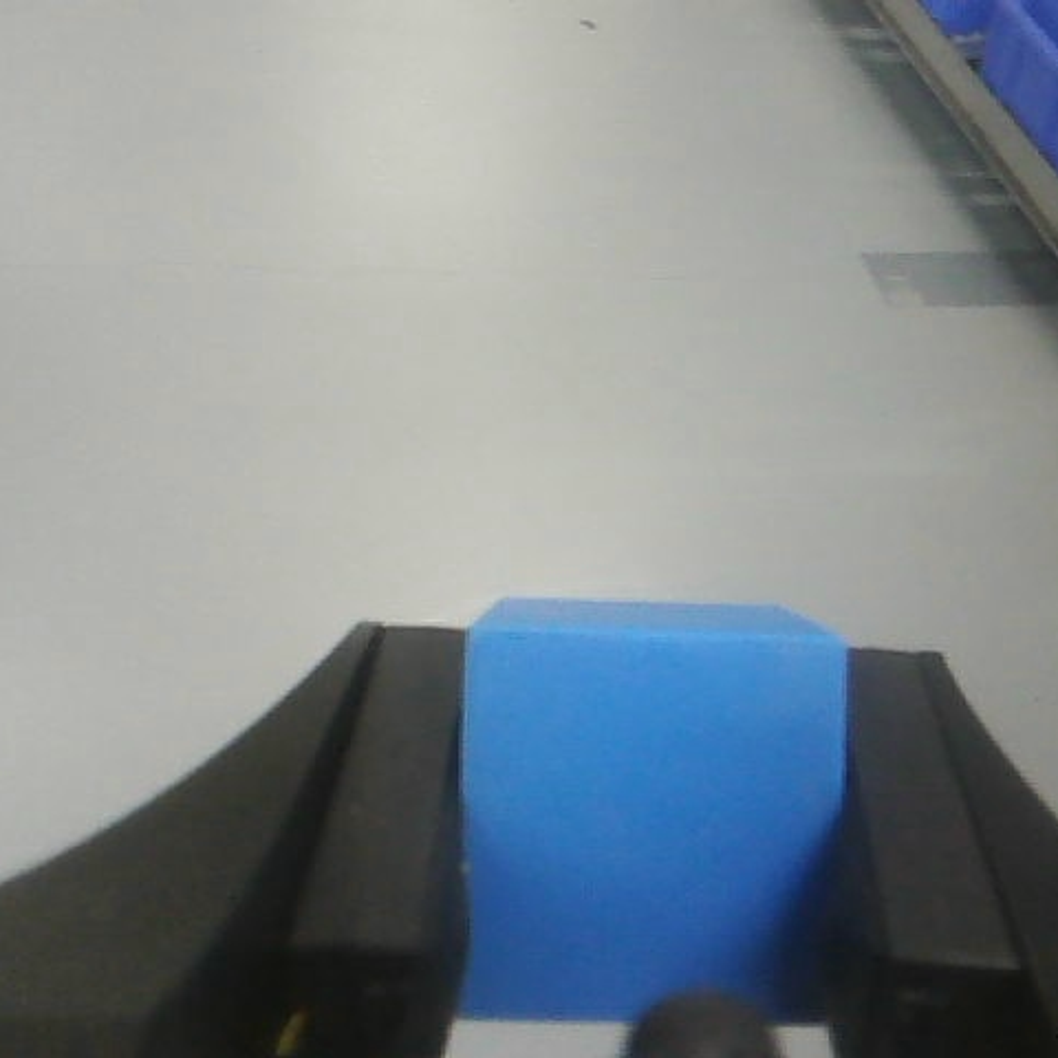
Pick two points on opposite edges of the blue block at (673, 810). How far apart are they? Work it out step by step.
Physical size ≈ 3.3 cm
Opposite edges: (465, 809), (840, 812)
Size in pixels = √((840 - 465)² + (812 - 809)²) = 375 px
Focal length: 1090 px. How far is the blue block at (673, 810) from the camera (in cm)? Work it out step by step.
Depth = focal length · physical size / size in pixels = 1090 · 3.3 / 375 = 9.6 cm
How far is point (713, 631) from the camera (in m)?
0.10
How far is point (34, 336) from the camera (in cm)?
144.5
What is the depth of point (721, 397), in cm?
157.4
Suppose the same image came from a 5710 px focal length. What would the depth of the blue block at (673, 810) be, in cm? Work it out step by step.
Depth = focal length · physical size / size in pixels = 5710 · 3.3 / 375 = 50.2 cm
